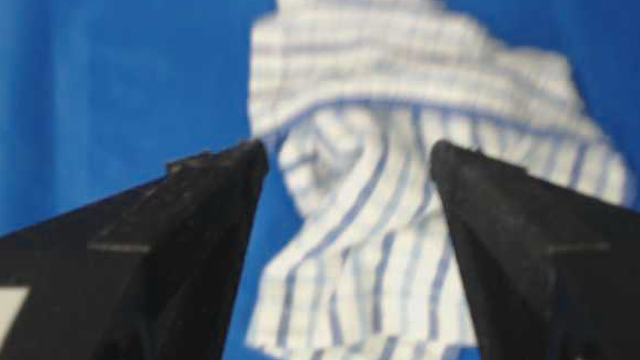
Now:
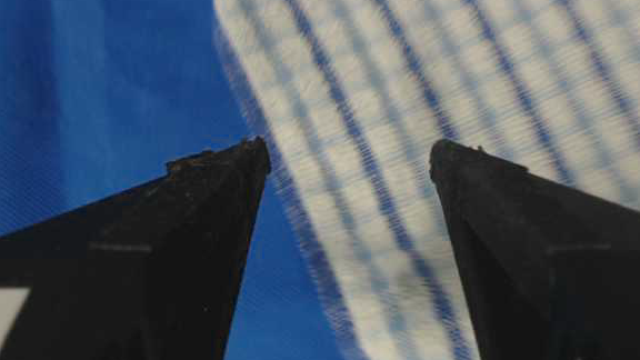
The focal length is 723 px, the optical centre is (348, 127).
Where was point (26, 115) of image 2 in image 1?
[32, 173]
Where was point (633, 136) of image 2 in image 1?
[422, 192]
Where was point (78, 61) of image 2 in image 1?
[69, 139]
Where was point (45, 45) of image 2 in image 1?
[48, 128]
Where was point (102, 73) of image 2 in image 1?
[85, 147]
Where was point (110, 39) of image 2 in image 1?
[92, 126]
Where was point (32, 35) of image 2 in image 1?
[40, 122]
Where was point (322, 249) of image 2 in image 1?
hidden
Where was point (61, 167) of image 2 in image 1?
[54, 207]
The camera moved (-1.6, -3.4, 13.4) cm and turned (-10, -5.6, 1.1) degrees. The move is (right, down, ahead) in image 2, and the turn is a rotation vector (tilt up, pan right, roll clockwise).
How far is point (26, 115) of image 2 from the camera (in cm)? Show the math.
In image 1: (32, 173)
Lens distortion: small
With the camera's turn undone = (32, 173) rotated by (10, 5.6, -1.1) degrees = (112, 52)
Parallax in x = 112 - 26 = 86 px
Pixels from centre = 112 - 348 = -236 px
Depth = (focal length * move right - pixels from centre * move ahead) / parallax = (723 * (-1.6) - (-236) * 13.4) / 86 = (-1156.8 - (-3162.4)) / 86 = 2005.6 / 86 = 23.3 cm
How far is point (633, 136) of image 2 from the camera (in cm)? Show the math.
In image 1: (422, 192)
Lens distortion: small
With the camera's turn undone = (422, 192) rotated by (10, 5.6, -1.1) degrees = (495, 63)
Parallax in x = 495 - 633 = -138 px
Pixels from centre = 495 - 348 = 147 px
Depth = (focal length * move right - pixels from centre * move ahead) / parallax = (723 * (-1.6) - 147 * 13.4) / (-138) = (-1156.8 - 1969.8) / (-138) = -3126.6 / (-138) = 22.7 cm
